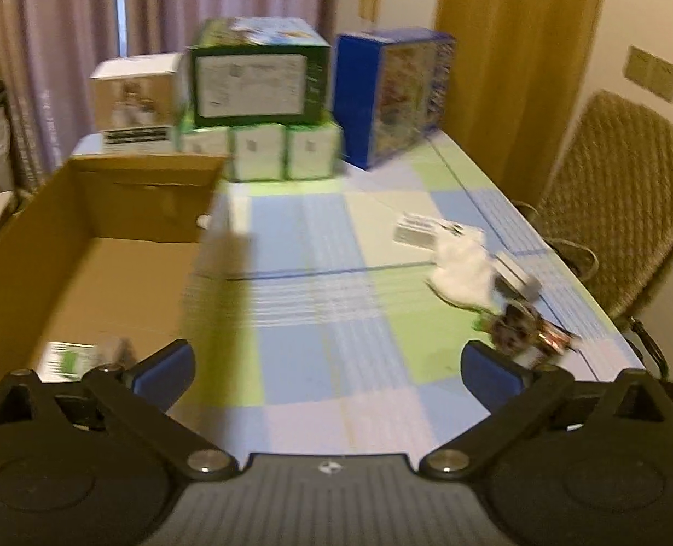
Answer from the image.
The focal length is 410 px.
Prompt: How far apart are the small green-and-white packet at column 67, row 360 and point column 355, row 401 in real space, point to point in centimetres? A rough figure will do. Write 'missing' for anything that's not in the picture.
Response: 28 cm.

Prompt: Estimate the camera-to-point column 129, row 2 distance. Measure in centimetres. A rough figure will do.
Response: 110 cm.

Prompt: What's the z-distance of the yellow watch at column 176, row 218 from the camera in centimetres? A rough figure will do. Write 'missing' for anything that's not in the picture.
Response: missing

